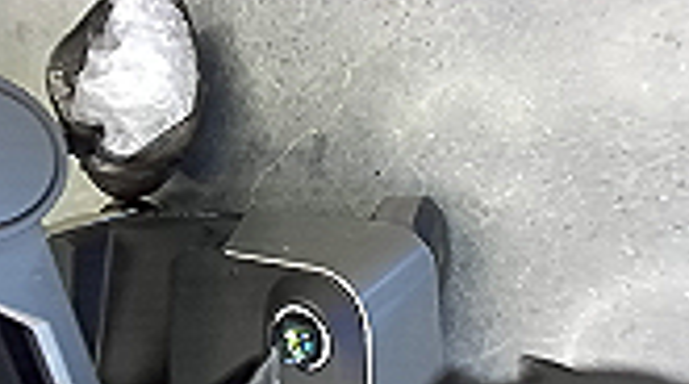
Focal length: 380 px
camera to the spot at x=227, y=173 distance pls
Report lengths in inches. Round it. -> Around 28 in.
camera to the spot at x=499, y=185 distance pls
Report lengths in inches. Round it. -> Around 19 in.
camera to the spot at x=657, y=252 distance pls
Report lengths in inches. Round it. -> Around 16 in.
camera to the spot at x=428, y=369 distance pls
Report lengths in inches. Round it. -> Around 14 in.
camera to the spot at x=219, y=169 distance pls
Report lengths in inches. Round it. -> Around 28 in.
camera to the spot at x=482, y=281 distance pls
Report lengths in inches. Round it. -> Around 20 in.
